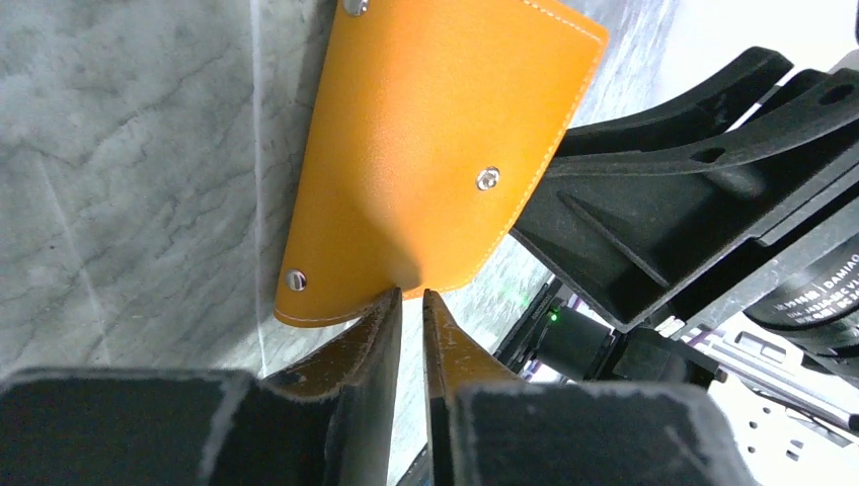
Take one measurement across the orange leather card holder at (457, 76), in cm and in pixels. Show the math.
True size ≈ 7.1 cm
Edges: (308, 139), (534, 185)
Size in the image = √((534 − 308)² + (185 − 139)²) = 231 px
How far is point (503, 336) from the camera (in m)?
0.378
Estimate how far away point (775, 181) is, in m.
0.129
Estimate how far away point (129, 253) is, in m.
0.094
